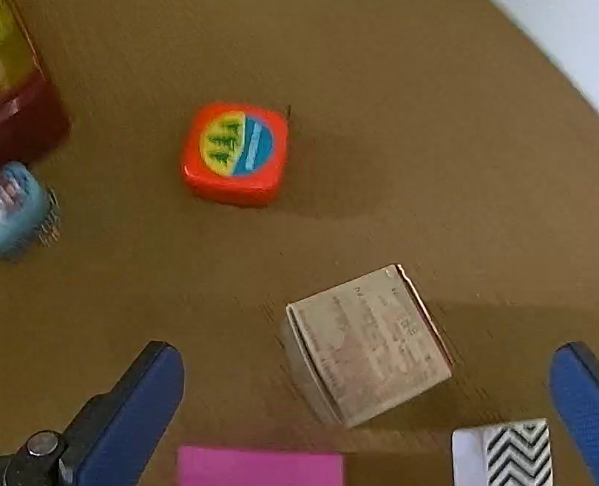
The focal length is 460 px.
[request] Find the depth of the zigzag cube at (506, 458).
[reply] approx. 14.8 centimeters
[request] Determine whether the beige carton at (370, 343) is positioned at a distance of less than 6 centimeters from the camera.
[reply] no
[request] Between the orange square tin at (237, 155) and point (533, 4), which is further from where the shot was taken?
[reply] point (533, 4)
